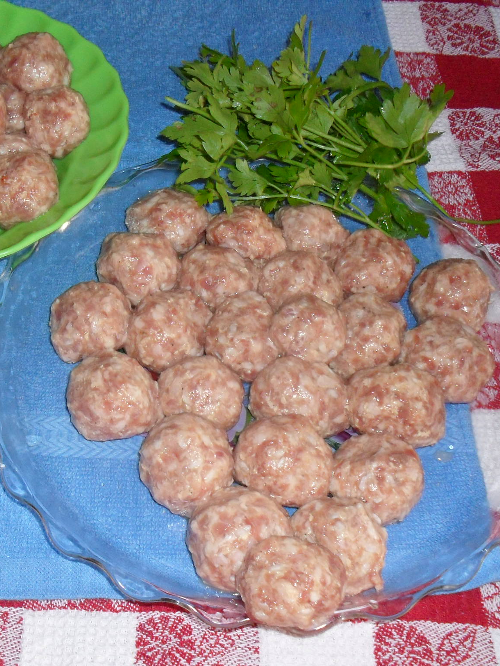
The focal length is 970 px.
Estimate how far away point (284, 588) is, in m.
0.398
